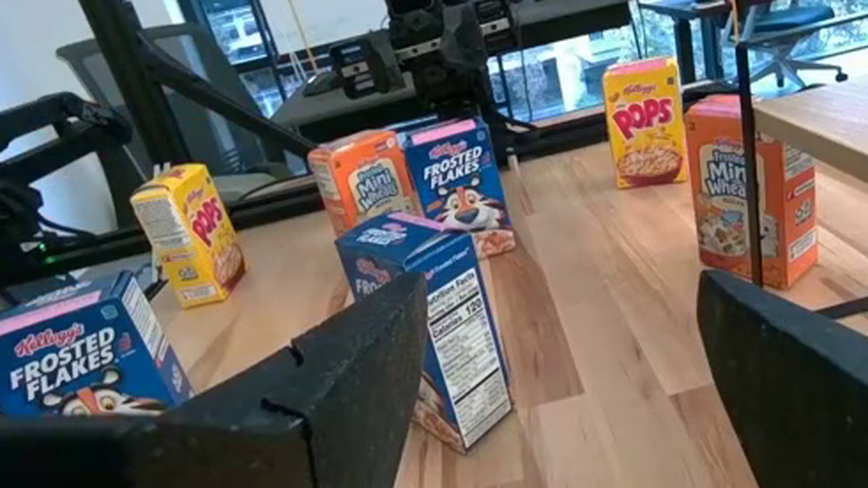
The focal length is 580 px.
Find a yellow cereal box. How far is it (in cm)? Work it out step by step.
Pixel: (179, 209)
Edge pixels: (163, 173), (221, 299)
Size in pixels = √((221 − 163)² + (299 − 173)²) = 139 px
True size ≈ 13.1 cm
Depth = focal length × true size / size in pixels = 580 × 13.1 / 139 = 54.7 cm
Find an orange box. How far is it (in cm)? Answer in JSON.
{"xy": [784, 165], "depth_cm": 35.6}
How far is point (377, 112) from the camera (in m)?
1.092
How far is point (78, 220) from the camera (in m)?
3.022
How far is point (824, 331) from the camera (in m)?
0.078
